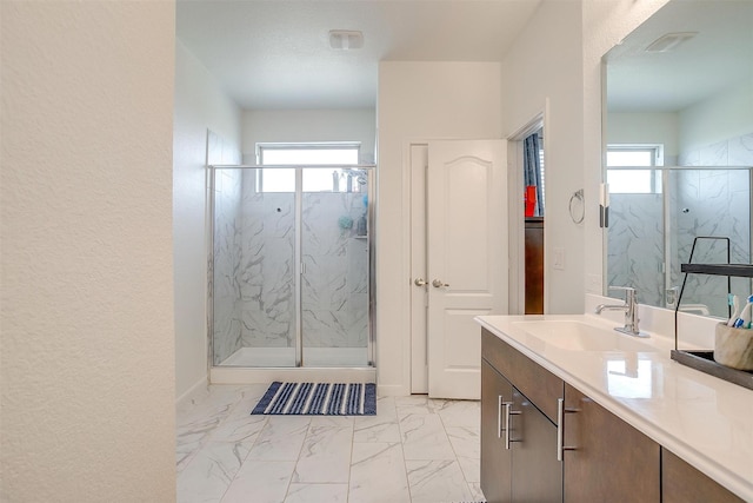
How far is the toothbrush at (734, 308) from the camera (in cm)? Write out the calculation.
Edges: (734, 294), (733, 327)
Actual size across the line of sight ≈ 8.7 cm
Apparent size = √((734 - 733)² + (327 - 294)²) = 33 px
Focal length ≈ 380 px
Depth = focal length · actual size / apparent size = 380 · 8.7 / 33 = 100.2 cm
